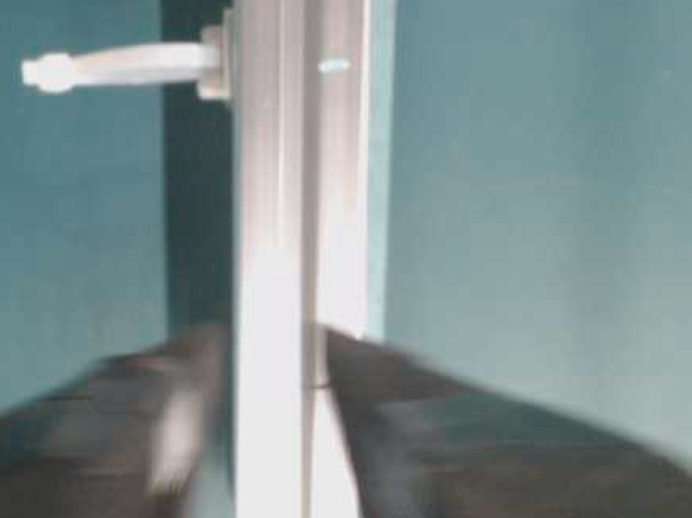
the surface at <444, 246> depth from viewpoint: 28.8 centimeters
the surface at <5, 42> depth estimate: 27.2 centimeters
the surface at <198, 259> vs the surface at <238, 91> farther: the surface at <198, 259>
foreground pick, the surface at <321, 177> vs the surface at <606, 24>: the surface at <321, 177>
